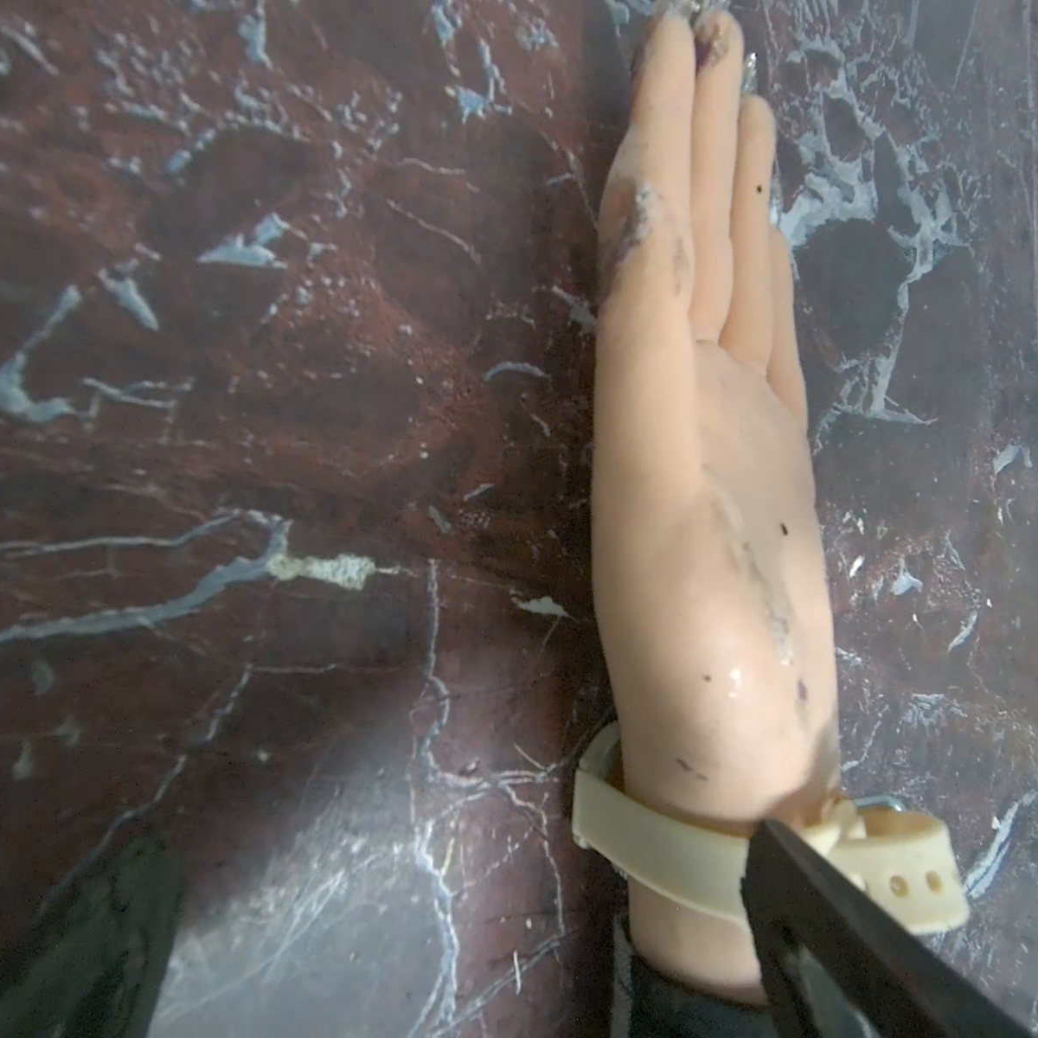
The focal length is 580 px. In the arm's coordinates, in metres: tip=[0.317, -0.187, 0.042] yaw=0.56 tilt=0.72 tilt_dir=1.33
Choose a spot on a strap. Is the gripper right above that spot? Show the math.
Strap: pixel (885, 848)
Going straight down, the gripper lands at: (386, 785)
Error right in the picture ≈ 0.073 m
Error up in the picture ≈ -0.007 m
Picture right, in the arm's axes = (cos(yaw), sin(yaw)) = (cos(0.56), sin(0.56)) = (0.847, 0.531)
Picture up, in the arm's axes = (-sin(yaw), cos(yaw)) = (-0.531, 0.847)
Move = error right × picture right + error up × picture up = 0.073 × (0.847, 0.531) + (-0.007) × (-0.531, 0.847) = (0.066, 0.033) m
Goal = tip + move = (0.317, -0.187) + (0.066, 0.033) = (0.383, -0.154) m
Length of the move = √(0.066² + 0.033²) = 0.074 m
Lined up (within 0.02 m)? 0.074 ≥ 0.02, so no
